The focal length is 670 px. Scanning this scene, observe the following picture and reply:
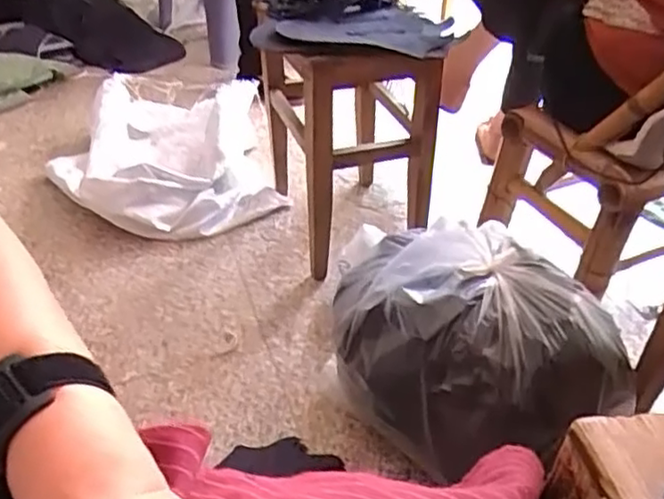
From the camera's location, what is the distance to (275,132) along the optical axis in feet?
4.15

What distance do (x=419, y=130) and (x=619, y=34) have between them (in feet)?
1.08

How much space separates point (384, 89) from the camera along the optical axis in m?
1.20

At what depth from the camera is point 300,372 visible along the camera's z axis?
1029mm

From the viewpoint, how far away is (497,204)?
4.198ft

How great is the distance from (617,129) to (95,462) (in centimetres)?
93.0

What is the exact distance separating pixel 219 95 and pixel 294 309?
52.3cm

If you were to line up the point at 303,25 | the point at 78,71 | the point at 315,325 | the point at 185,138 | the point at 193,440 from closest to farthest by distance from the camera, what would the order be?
1. the point at 193,440
2. the point at 303,25
3. the point at 315,325
4. the point at 185,138
5. the point at 78,71

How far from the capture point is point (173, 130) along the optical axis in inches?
58.84

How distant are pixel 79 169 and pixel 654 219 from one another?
119.1cm

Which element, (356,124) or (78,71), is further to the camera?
(78,71)

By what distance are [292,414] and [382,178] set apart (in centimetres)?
61.0

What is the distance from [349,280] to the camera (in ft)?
3.00

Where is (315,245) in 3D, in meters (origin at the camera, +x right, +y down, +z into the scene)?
(-0.029, -0.008, 1.176)

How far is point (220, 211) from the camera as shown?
127.2 cm

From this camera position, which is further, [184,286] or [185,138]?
[185,138]

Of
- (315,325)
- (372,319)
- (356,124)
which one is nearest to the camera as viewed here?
(372,319)

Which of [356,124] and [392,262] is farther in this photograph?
[356,124]

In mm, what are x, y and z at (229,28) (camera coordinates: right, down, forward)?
(-248, -535, 1622)

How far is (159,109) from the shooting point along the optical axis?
1.51m

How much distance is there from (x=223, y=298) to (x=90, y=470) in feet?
2.80

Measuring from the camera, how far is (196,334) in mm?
1101

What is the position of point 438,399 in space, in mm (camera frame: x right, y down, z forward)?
(122, 170, 769)
